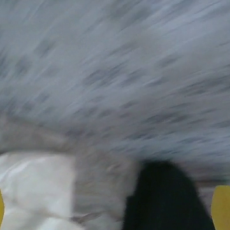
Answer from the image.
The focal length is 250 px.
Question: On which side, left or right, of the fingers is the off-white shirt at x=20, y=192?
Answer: left

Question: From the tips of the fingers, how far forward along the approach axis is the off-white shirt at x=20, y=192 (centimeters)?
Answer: ~14.9 cm

